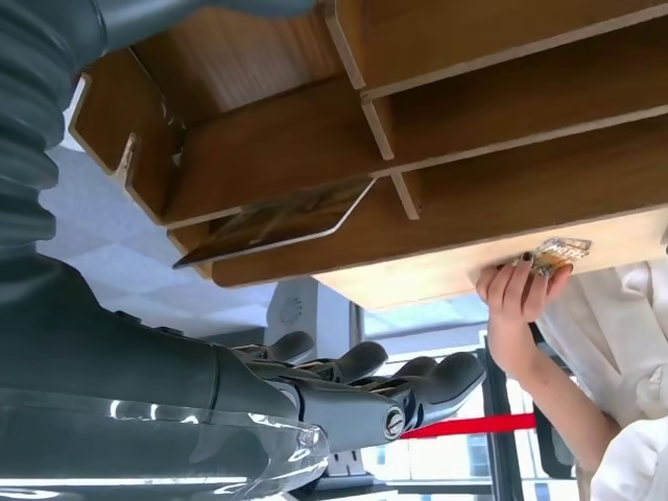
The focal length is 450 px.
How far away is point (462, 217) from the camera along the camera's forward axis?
14.8cm

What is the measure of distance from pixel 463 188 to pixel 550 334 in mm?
641

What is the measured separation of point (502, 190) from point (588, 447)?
599mm

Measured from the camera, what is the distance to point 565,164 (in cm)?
13.9

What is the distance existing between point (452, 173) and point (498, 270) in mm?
316

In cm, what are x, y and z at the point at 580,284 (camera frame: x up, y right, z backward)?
(-5.2, 37.6, -66.1)

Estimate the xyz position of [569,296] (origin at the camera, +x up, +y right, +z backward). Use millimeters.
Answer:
(-71, 362, -667)

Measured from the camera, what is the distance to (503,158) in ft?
0.494

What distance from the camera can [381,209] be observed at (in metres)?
0.164

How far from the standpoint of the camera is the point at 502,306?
0.443m

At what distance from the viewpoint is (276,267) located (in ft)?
0.572

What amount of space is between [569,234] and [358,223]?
0.974ft

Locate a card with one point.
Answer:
(273,223)

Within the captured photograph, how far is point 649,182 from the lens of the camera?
0.125m

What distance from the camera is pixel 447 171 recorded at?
15.8 cm
